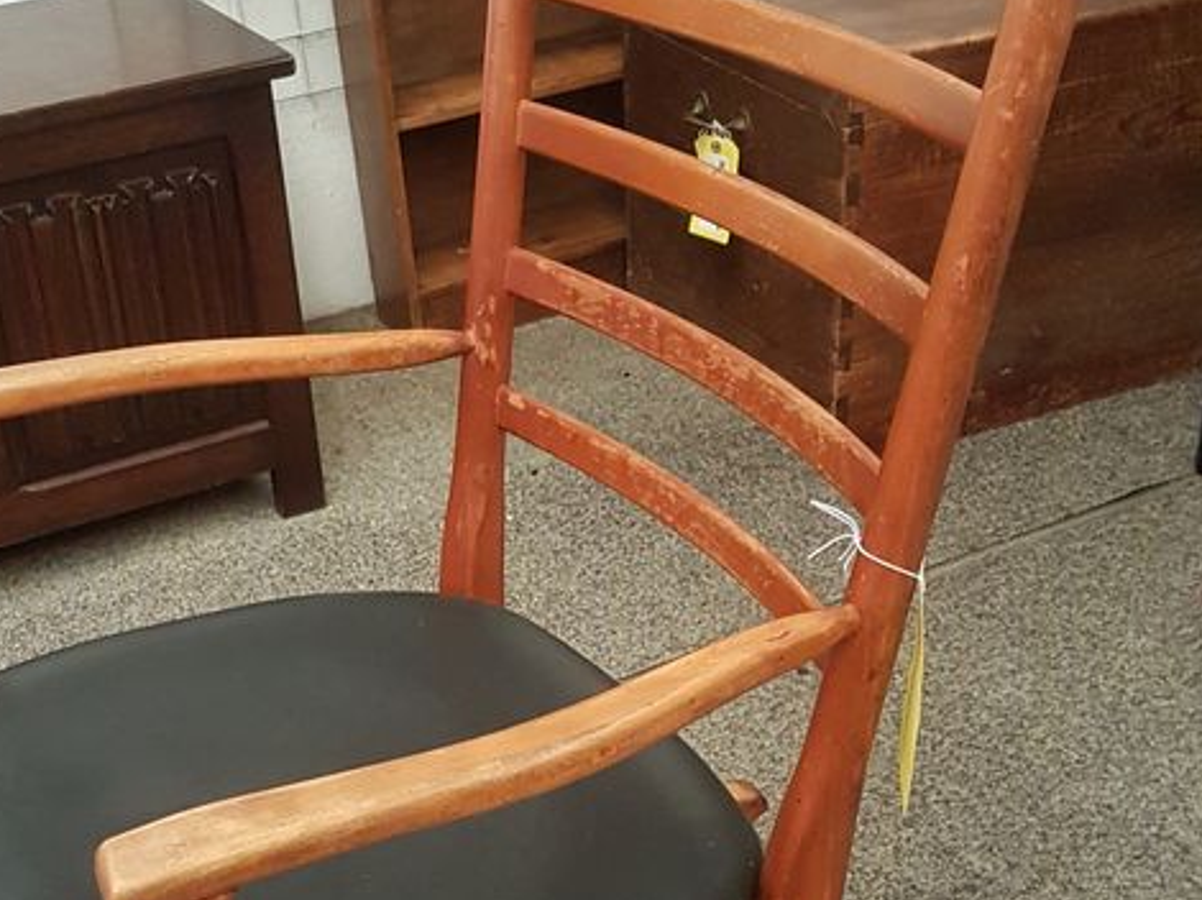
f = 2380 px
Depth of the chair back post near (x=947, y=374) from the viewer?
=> Roughly 126.3 centimeters.
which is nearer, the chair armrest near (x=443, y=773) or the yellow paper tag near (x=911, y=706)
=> Should be the chair armrest.
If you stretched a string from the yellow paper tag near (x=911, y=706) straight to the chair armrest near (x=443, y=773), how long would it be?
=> Straight line: 47.5 centimeters.
